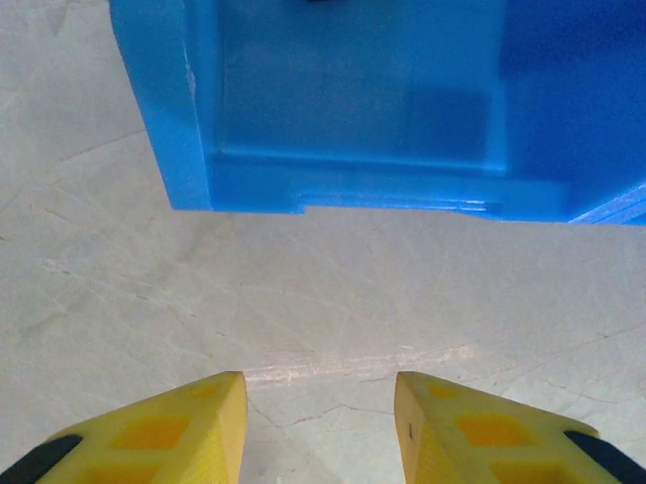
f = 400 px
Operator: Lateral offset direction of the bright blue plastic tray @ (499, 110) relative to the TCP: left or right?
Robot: right
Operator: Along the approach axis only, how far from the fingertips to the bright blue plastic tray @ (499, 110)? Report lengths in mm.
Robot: around 126 mm
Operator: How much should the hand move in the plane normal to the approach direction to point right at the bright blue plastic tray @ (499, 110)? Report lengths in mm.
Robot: right 85 mm, up 47 mm
